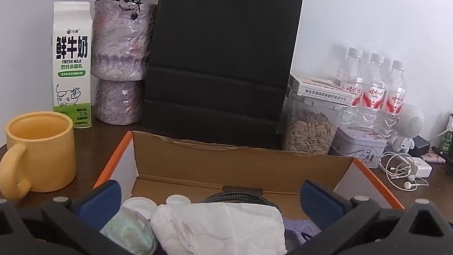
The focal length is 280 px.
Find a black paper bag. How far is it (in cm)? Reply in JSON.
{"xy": [224, 37], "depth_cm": 48.0}
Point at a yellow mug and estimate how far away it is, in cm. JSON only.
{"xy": [38, 161], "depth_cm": 28.7}
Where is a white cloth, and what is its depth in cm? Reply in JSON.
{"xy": [197, 231], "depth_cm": 21.7}
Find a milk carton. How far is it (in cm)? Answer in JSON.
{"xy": [71, 42], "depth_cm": 43.5}
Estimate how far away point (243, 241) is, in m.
0.209
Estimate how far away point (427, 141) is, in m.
0.628
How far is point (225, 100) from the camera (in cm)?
51.1
